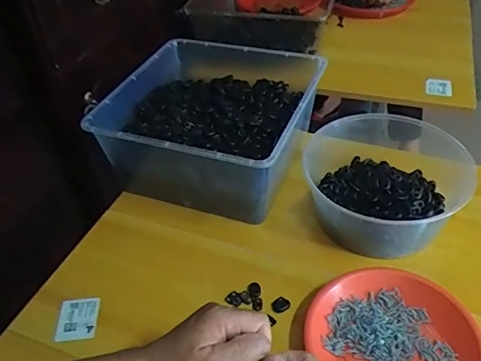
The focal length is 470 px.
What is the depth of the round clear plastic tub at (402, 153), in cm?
68.6
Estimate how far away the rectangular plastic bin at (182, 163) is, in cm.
75.7
